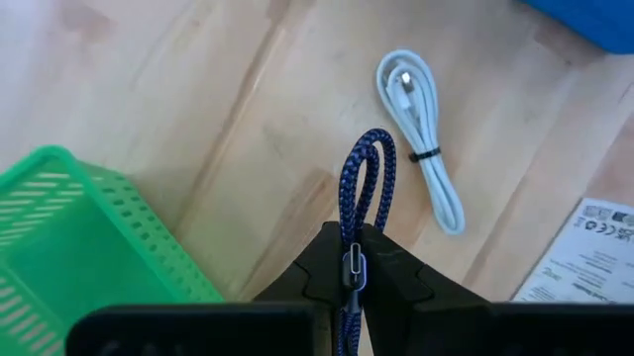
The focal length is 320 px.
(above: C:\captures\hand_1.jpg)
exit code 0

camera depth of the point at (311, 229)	21 cm
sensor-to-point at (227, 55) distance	19 cm
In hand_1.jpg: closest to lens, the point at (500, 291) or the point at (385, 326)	the point at (385, 326)
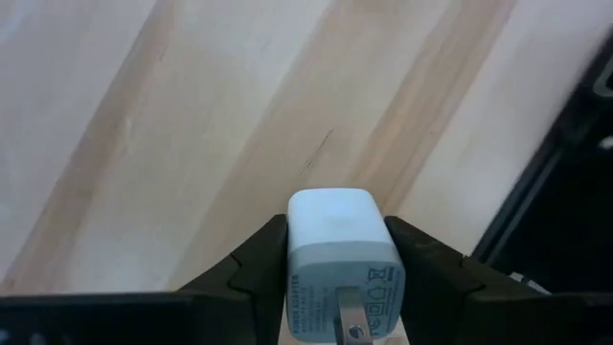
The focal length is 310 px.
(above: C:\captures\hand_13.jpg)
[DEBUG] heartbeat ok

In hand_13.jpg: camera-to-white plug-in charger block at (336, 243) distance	8 cm
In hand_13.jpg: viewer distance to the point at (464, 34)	13 cm
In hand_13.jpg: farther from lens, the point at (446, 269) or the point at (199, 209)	the point at (199, 209)
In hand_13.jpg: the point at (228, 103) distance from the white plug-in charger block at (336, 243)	6 cm
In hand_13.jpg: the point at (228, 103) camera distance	11 cm
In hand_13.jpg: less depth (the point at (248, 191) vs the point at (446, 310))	the point at (446, 310)
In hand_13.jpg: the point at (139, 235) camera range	11 cm
